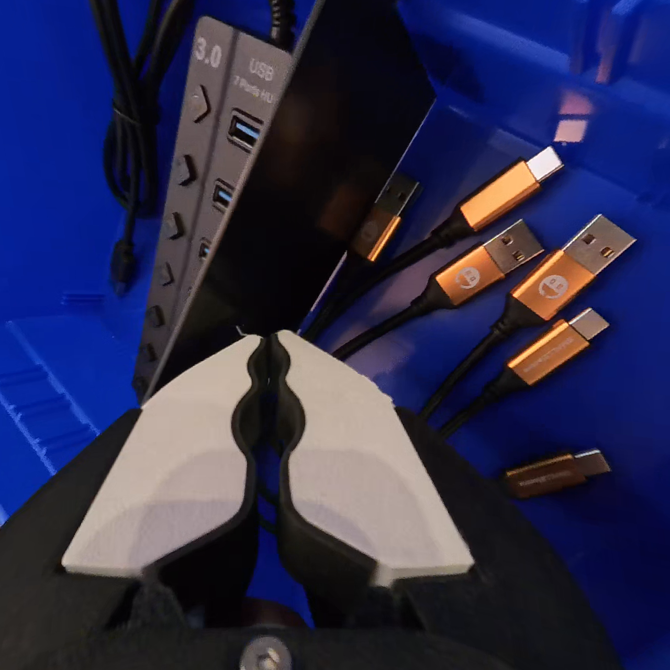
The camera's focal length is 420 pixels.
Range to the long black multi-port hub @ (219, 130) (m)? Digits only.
0.143

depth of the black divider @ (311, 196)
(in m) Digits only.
0.127

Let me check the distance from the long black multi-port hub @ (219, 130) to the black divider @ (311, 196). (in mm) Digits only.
45

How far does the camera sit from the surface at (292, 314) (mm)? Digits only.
167

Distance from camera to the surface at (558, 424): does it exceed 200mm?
No

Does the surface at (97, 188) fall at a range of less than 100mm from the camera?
No

